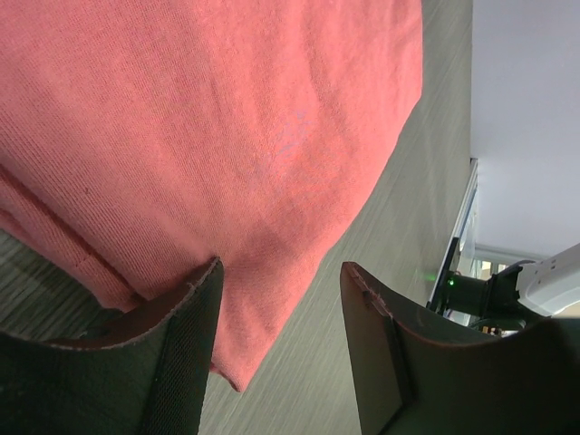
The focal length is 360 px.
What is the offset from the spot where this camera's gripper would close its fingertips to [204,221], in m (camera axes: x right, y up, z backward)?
(-0.029, 0.017, 0.016)

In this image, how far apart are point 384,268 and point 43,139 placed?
1.042 feet

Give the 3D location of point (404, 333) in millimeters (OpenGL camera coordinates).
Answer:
(23, -23, -72)

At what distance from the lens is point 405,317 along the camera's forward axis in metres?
0.083

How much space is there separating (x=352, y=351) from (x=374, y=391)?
0.028 metres

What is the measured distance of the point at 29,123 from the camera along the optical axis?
8.4 cm

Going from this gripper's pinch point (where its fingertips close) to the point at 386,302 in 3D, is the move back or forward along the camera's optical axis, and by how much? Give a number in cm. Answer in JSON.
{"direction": "back", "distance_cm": 5.4}

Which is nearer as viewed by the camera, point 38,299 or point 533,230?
point 38,299

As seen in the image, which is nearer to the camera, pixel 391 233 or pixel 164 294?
pixel 164 294

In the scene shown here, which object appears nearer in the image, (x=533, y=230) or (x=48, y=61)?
(x=48, y=61)

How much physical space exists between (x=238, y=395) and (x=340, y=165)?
0.456 feet

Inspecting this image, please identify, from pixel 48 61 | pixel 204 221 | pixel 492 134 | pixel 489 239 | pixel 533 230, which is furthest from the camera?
pixel 489 239

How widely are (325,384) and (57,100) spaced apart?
0.262 m

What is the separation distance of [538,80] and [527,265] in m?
0.308

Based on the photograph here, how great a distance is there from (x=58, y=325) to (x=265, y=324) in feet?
0.278

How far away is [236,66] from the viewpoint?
139mm

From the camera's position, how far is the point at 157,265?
11.5 centimetres

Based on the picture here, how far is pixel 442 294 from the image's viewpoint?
59.6 cm

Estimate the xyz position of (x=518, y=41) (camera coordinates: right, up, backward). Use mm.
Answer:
(361, 282, -557)

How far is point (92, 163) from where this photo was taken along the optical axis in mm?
96

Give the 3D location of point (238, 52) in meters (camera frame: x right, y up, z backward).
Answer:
(-0.020, 0.066, -0.139)

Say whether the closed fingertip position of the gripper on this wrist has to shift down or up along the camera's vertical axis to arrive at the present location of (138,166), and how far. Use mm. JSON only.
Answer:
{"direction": "up", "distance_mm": 34}

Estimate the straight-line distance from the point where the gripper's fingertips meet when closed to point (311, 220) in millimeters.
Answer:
46

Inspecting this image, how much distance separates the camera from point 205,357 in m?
0.117

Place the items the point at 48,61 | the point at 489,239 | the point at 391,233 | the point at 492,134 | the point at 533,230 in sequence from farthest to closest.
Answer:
the point at 489,239 > the point at 533,230 > the point at 492,134 > the point at 391,233 > the point at 48,61

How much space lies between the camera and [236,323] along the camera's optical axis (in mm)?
152

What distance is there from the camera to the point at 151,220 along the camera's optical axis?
11.2cm
